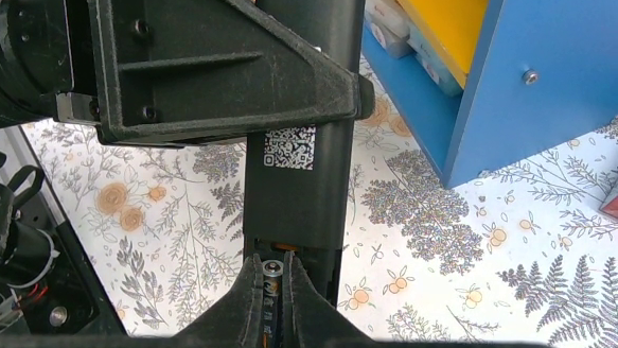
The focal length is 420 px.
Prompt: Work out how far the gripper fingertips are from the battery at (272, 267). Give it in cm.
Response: 0.3 cm

